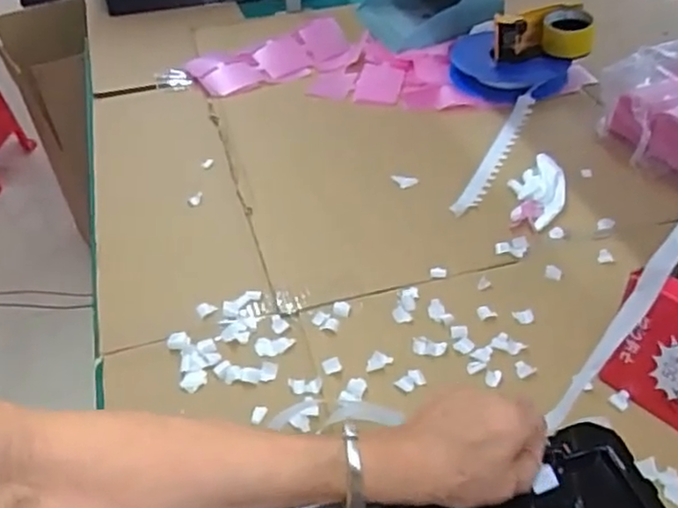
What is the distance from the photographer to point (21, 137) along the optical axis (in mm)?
2613

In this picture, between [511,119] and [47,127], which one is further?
[47,127]

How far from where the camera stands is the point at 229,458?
1.221 ft

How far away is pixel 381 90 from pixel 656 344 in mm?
717

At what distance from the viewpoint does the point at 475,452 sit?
407 mm

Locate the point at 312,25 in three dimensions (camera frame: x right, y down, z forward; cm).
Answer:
(-4.9, -43.5, 133.2)

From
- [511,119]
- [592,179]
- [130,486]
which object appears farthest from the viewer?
[511,119]

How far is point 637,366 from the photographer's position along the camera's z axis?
64.9 cm

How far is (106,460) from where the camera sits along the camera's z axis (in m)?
0.346

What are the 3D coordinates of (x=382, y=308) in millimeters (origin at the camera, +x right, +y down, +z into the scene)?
(51, 63, 785)

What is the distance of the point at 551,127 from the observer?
1070 mm

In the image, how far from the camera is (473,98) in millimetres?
1158

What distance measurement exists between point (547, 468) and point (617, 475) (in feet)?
0.165

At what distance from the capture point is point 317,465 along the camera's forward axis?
15.14 inches

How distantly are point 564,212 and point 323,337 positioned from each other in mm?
374

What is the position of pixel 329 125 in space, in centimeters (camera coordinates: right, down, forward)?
(-1.5, -21.6, 116.8)

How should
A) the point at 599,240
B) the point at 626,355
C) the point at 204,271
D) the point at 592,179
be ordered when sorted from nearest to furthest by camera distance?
1. the point at 626,355
2. the point at 599,240
3. the point at 592,179
4. the point at 204,271

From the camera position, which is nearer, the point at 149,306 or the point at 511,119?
the point at 511,119

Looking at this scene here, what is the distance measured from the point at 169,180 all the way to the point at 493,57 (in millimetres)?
604

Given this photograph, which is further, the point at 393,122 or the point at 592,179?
the point at 393,122

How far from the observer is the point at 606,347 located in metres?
0.472

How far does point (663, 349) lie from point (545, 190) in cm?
35.2

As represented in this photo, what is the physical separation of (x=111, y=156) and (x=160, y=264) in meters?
0.212
